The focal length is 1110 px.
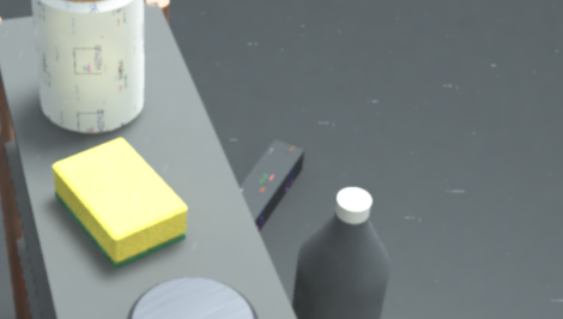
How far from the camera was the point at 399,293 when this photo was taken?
1.344 meters

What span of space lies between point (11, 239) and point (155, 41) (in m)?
0.308

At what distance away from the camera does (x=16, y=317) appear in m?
1.240

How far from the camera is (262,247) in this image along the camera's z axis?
79.7 cm

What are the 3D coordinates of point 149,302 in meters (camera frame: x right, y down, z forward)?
(-0.085, 0.092, 0.702)

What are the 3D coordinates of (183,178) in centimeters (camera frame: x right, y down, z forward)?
(-7.5, 1.4, 84.8)

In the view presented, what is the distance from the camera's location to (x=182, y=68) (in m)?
0.955

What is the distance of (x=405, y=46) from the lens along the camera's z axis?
1744 mm

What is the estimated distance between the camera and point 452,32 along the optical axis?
1.781 meters

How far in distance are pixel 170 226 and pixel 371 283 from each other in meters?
0.303

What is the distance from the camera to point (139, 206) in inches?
30.42

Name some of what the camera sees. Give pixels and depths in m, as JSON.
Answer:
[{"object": "sponge", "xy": [120, 203], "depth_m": 0.774}, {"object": "jar", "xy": [89, 31], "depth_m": 0.810}]

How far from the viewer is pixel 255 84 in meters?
1.641
